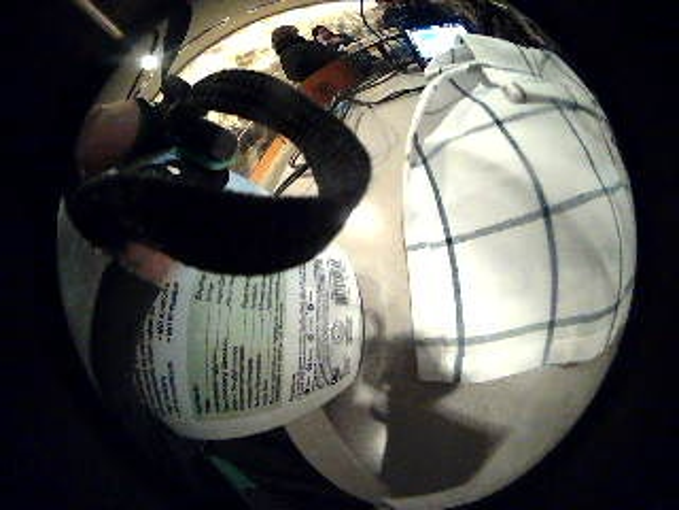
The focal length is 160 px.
1. How far is the spot at pixel (489, 213) from the spot at pixel (489, 279) (mm)?
32mm
2. What's the depth of the spot at pixel (489, 213) in this frame (mm)?
60mm
3. Give me the range from the camera to the spot at pixel (489, 279). Use mm.
56mm
